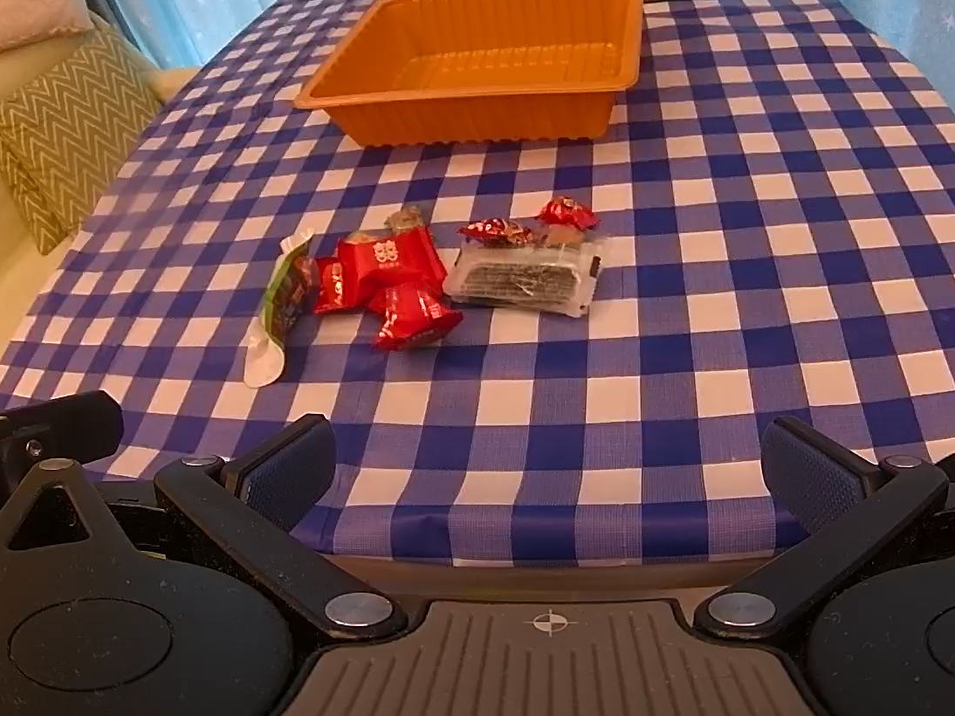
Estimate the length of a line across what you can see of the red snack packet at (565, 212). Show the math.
True size ~ 3.7 cm
Endpoints: (543, 208), (598, 218)
Apparent size = sqrt((598 - 543)**2 + (218 - 208)**2) = 56 px
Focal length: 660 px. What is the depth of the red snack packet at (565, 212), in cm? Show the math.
Distance = focal length * true size / apparent size = 660 * 3.7 / 56 = 43.6 cm
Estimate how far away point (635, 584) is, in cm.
25.6
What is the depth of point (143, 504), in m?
0.07
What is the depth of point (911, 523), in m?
0.07
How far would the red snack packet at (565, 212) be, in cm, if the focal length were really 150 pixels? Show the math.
Distance = focal length * true size / apparent size = 150 * 3.7 / 56 = 9.9 cm
